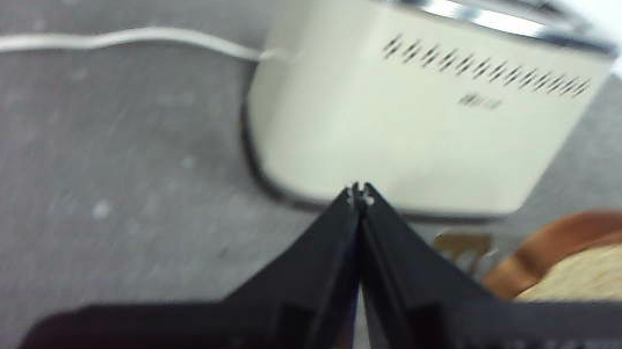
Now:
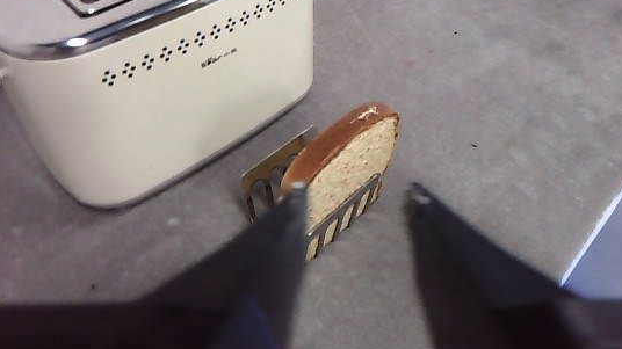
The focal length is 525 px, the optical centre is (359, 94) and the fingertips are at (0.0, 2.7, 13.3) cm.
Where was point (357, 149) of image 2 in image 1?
out of view
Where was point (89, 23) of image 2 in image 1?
out of view
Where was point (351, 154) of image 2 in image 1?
[619, 262]
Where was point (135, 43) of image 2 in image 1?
[433, 31]
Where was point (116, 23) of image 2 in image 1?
[429, 3]
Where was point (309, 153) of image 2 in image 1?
[568, 227]
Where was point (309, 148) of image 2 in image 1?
[566, 224]
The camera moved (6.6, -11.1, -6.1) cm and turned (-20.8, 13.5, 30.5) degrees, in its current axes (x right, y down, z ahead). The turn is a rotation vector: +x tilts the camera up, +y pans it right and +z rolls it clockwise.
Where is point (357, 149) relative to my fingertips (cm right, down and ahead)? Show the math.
Match in image 1: out of view, so can't triangulate
Depth ~ 33.7 cm
Right of the camera = (x - centre x) * depth / focal length = (357 - 359) * 33.7 / 525 = -0.1 cm
Down from the camera = (y - centre y) * depth / focal length = (149 - 94) * 33.7 / 525 = 3.5 cm
Offset = (right, down, depth) - fingertips = (-0.1, 3.5, 33.7) - (0.0, 2.7, 13.3) = (-0.1, 0.8, 20.4) cm
Is that point where the fingertips would close? no
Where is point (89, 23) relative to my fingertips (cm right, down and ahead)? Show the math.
Match in image 1: out of view, so can't triangulate
Depth ~ 33.0 cm
Right of the camera ~ -16.8 cm
Down from the camera ~ -4.4 cm
Offset = (right, down, depth) - fingertips = (-16.8, -4.4, 33.0) - (0.0, 2.7, 13.3) = (-16.8, -7.1, 19.7) cm
Is that point where the fingertips would close? no
